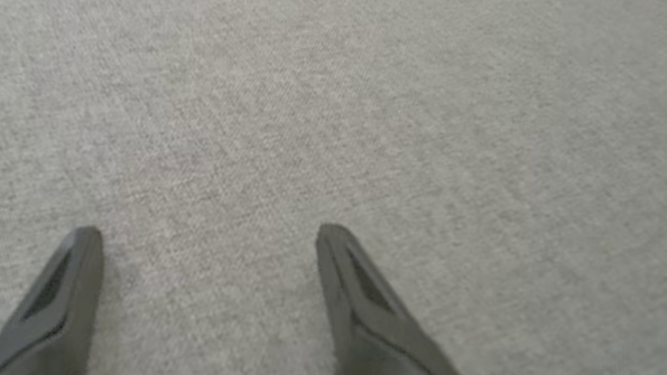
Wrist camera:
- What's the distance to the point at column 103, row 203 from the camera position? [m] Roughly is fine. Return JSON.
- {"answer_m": 0.10}
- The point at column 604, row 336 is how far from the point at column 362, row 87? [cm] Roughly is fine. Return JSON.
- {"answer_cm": 8}
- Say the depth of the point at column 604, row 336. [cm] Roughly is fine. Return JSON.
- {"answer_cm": 12}
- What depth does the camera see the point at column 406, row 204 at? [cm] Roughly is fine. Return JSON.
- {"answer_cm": 13}
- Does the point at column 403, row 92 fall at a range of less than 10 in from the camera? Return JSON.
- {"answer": true}
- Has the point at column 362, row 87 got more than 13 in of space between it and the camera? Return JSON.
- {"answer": false}
